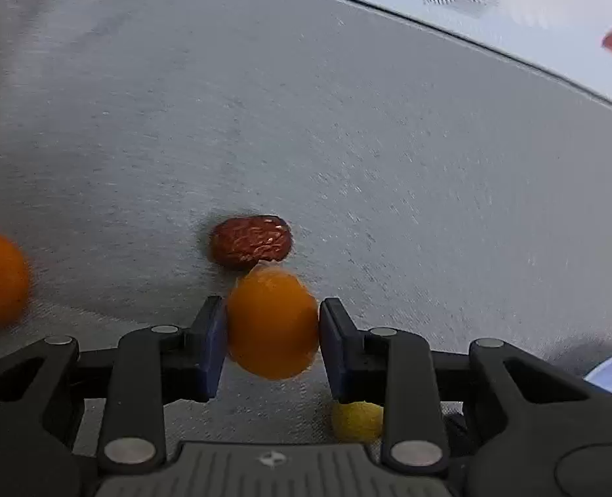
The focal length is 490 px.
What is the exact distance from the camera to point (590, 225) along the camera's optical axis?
0.276 m

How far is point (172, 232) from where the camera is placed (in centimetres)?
20.1

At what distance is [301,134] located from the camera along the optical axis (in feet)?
0.763

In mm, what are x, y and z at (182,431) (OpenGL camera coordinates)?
(-47, -73, -179)

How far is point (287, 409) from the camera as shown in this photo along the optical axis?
0.636ft

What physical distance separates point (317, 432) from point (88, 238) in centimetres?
12.5

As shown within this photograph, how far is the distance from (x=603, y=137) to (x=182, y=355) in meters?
0.334

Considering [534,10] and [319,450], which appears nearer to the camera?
[319,450]

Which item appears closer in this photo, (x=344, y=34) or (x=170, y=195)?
(x=170, y=195)

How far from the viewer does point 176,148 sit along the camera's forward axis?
0.211m

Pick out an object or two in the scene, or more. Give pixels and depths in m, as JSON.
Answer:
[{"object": "brown date", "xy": [251, 240], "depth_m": 0.193}, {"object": "small yellow fruit", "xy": [355, 419], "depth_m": 0.180}, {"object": "orange", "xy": [271, 322], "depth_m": 0.144}]

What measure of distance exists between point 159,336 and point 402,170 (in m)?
0.173

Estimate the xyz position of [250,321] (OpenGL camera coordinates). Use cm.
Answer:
(-1.6, -2.2, -14.5)

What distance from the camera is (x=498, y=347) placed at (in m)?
0.097

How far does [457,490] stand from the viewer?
0.193 ft

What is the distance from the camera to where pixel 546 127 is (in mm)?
288

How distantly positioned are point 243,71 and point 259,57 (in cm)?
1.3

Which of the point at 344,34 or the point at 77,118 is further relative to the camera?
the point at 344,34
